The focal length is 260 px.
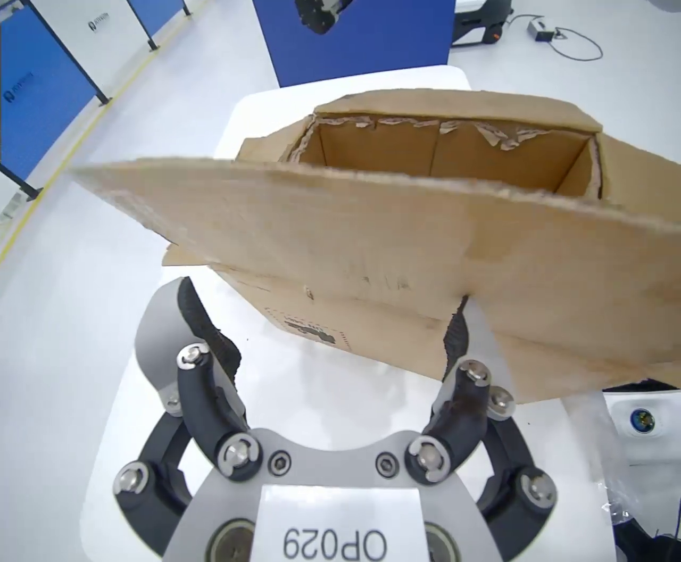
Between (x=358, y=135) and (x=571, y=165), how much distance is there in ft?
0.762

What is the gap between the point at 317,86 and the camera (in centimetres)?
66.1

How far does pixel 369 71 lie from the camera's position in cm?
90.0

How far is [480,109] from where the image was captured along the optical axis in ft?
0.846

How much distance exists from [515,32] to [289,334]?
9.571 ft

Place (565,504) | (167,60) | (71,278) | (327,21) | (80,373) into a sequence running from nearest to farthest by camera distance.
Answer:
1. (565,504)
2. (327,21)
3. (80,373)
4. (71,278)
5. (167,60)

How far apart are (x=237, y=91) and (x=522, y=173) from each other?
2686 millimetres

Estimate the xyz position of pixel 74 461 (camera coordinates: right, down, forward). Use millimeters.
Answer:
(-1038, 709, 930)

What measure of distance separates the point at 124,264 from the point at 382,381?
167.9 centimetres

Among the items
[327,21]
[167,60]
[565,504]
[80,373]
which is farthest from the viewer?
[167,60]

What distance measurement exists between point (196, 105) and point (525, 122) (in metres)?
2.792

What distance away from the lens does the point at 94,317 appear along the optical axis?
1.265 m

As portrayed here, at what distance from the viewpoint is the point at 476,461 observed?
24.5 cm

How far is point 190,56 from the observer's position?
280.9 centimetres

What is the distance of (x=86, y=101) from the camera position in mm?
2420

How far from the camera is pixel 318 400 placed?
300 mm

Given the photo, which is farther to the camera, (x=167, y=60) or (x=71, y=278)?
(x=167, y=60)

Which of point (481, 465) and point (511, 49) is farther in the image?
point (511, 49)

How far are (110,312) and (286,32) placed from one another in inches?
57.40

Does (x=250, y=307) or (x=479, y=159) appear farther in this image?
(x=250, y=307)

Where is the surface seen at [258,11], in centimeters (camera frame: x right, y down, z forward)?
(-22.7, -86.8, 74.3)

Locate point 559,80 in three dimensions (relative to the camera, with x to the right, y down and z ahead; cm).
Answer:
(141.7, -127.5, 141.4)

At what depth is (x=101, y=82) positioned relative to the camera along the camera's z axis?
2.570m
